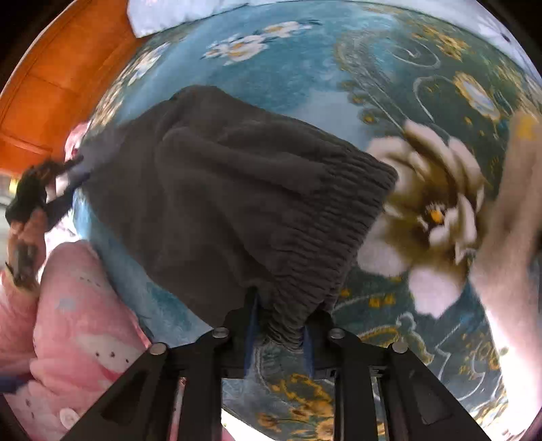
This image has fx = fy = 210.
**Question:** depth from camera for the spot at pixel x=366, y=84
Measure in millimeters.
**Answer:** 166

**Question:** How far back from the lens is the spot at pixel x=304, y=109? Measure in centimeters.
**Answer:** 18.8

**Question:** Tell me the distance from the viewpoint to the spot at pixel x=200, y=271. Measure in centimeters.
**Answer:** 15.3

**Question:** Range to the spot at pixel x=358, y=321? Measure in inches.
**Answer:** 5.8

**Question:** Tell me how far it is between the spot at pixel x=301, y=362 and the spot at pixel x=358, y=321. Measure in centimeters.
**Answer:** 6.2

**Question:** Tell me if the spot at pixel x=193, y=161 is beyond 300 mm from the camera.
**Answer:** nope

